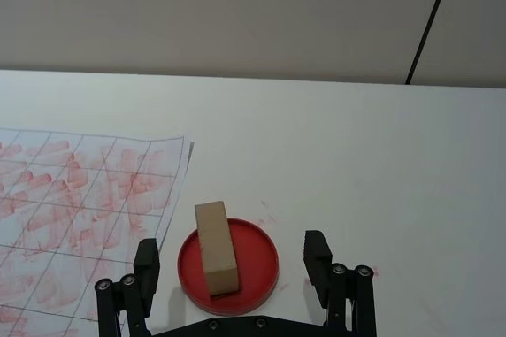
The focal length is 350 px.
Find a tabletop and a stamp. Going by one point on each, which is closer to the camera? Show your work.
Tabletop: at (382, 148), depth ≈ 29.3 cm
Stamp: at (216, 248), depth ≈ 20.2 cm
Comparison: 20.2 < 29.3
Answer: stamp
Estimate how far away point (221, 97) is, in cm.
34.4
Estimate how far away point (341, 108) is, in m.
0.32
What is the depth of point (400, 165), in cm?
28.1
